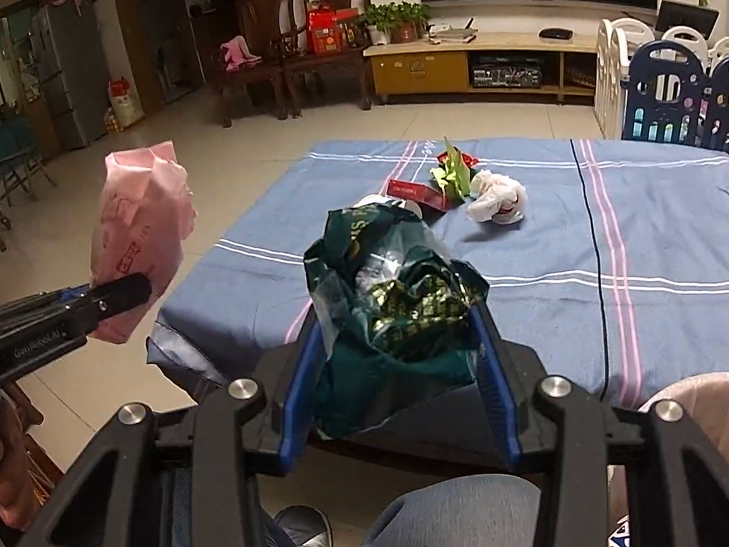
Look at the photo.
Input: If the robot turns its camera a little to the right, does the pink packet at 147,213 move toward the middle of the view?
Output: no
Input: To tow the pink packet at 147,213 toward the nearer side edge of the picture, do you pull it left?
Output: yes
